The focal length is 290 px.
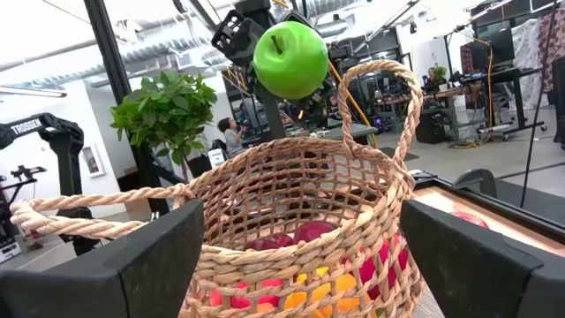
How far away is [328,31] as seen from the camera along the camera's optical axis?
209.27 inches

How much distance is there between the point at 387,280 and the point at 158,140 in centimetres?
54.6

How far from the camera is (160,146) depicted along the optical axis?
2.117ft

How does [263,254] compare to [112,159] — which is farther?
[112,159]

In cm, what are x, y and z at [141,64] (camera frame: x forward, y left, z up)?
(501.5, 247.8, 171.2)

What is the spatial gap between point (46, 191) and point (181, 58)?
3134 millimetres

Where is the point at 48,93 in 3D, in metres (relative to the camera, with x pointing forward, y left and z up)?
(4.736, 3.907, 1.149)

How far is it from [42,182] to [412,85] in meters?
5.90

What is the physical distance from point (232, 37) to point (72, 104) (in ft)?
19.25

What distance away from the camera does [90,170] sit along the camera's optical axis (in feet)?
16.78

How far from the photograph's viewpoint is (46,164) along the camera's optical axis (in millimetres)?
4638

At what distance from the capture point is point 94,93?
509.4 cm

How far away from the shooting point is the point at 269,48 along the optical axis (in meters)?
0.32

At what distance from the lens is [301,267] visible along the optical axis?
19.9 cm

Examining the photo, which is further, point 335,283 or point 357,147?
point 357,147

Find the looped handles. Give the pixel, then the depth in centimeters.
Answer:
(375, 102), 548.1 centimeters

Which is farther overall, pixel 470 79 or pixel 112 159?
pixel 112 159

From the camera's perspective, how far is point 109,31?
708 mm
